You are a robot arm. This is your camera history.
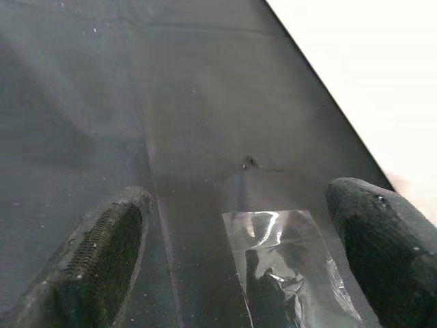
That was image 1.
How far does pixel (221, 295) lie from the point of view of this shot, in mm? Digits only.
149
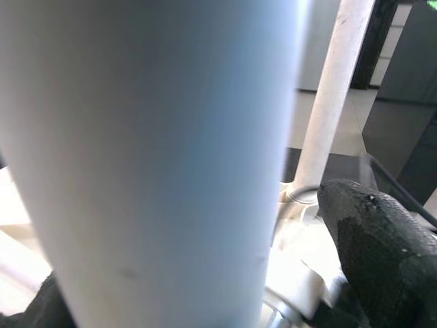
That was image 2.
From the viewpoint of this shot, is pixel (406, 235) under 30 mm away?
No
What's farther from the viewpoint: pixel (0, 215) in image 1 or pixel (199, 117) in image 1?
pixel (199, 117) in image 1
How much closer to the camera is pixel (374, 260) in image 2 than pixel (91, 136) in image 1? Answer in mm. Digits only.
122
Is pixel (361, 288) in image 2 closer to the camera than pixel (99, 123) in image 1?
Yes
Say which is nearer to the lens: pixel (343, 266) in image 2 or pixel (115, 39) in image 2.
pixel (115, 39) in image 2
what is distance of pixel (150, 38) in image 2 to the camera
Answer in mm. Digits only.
51
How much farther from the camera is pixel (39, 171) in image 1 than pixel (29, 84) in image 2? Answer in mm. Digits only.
108
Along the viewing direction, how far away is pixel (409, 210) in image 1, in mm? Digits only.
68
